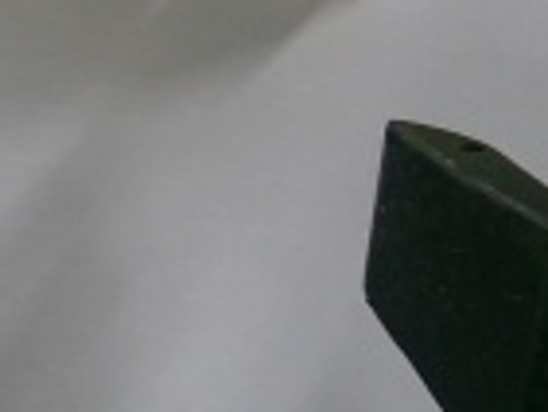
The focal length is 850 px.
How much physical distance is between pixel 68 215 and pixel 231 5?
0.08m

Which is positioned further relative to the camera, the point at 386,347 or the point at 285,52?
the point at 285,52

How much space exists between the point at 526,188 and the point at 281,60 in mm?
126

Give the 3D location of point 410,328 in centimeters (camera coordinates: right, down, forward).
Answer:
(1.6, 1.5, 10.8)

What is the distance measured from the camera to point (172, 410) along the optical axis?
154 millimetres

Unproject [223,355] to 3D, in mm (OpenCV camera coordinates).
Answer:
(-10, 29, 165)

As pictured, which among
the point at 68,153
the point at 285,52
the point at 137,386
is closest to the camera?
the point at 137,386

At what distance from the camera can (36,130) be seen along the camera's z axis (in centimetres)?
17.5

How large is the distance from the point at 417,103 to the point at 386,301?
117 mm

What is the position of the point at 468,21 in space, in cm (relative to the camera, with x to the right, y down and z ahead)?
(5.2, -5.1, 25.1)

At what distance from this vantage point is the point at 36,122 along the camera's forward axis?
17.6 cm

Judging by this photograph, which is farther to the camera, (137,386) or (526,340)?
(137,386)

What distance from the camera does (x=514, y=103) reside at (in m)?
0.24

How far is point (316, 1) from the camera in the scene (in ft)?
0.76

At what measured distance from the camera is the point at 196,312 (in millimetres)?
167

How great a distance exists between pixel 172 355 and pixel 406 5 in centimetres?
13.0

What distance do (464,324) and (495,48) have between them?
0.541 ft

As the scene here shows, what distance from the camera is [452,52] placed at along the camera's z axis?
0.788 ft

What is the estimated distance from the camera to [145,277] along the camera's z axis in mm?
167

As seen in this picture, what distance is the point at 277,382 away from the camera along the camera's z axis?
16.6cm

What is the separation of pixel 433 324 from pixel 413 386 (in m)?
0.08

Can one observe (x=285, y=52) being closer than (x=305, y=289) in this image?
No

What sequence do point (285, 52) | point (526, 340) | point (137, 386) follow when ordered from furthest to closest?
point (285, 52), point (137, 386), point (526, 340)
